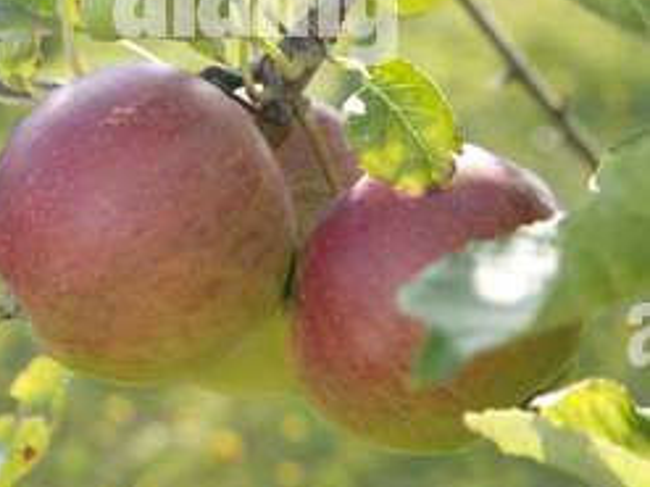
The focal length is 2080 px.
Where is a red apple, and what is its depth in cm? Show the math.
Position in the image: (138, 225)
Endpoints: (88, 75), (190, 375)
Size in the image = sqrt((190 - 88)^2 + (375 - 75)^2) = 317 px
Physical size ≈ 7.1 cm
Distance from the camera = focal length * physical size / size in the image = 2080 * 7.1 / 317 = 46.6 cm
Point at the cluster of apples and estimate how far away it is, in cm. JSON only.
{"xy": [243, 254], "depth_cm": 47.1}
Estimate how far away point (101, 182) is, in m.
0.46
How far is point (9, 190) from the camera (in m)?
0.47
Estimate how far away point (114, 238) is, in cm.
45.8
